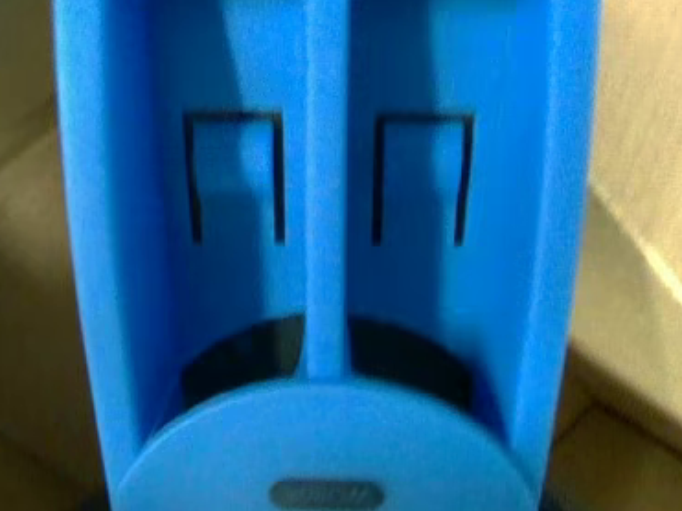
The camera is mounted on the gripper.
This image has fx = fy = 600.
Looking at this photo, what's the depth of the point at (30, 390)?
16.6 cm
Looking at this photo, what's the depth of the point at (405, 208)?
7.0 cm
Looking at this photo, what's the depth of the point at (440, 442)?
6.6 cm
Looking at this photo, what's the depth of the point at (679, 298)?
9.6 cm
